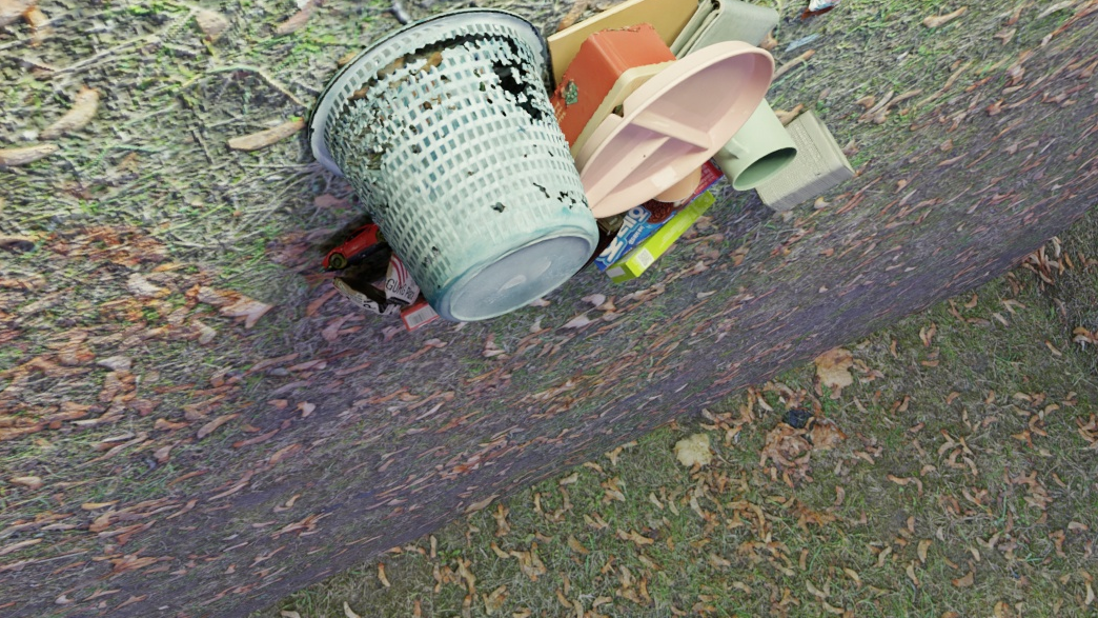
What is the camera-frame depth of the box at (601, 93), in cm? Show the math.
Opposite edges: (559, 126), (655, 30)
True size across the line of sight ≈ 12.8 cm
Apparent size = √((655 - 559)² + (126 - 30)²) = 136 px
Focal length ≈ 970 px
Distance from the camera = focal length · true size / apparent size = 970 · 12.8 / 136 = 91.3 cm
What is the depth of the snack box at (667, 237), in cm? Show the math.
Opposite edges: (612, 281), (714, 199)
True size across the line of sight ≈ 17.5 cm
Apparent size = √((714 - 612)² + (281 - 199)²) = 131 px
Distance from the camera = focal length · true size / apparent size = 970 · 17.5 / 131 = 129.6 cm
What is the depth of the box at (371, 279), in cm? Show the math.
Opposite edges: (345, 297), (400, 260)
True size across the line of sight ≈ 7.3 cm
Apparent size = √((400 - 345)² + (297 - 260)²) = 66 px
Distance from the camera = focal length · true size / apparent size = 970 · 7.3 / 66 = 107.3 cm
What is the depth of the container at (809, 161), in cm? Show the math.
Opposite edges: (756, 191), (838, 145)
True size across the line of sight ≈ 12.7 cm
Apparent size = √((838 - 756)² + (191 - 145)²) = 94 px
Distance from the camera = focal length · true size / apparent size = 970 · 12.7 / 94 = 131.1 cm
